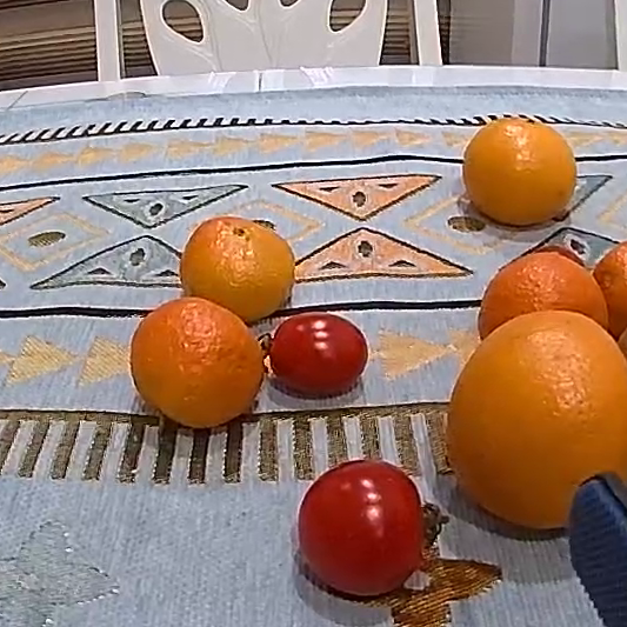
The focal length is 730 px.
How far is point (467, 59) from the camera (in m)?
1.51
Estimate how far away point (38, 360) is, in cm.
26.2
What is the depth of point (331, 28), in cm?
75.0
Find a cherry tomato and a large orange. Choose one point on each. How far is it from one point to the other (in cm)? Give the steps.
Cherry tomato: at (360, 515), depth ≈ 16.3 cm
Large orange: at (544, 405), depth ≈ 16.4 cm
Difference in the image plane ≈ 5.1 cm
Depth difference = 16.4 - 16.3 = 0.1 cm
Distance = sqrt(difference in the image plane^2 + depth difference^2) = sqrt(5.1^2 + 0.1^2) = 5.1 cm
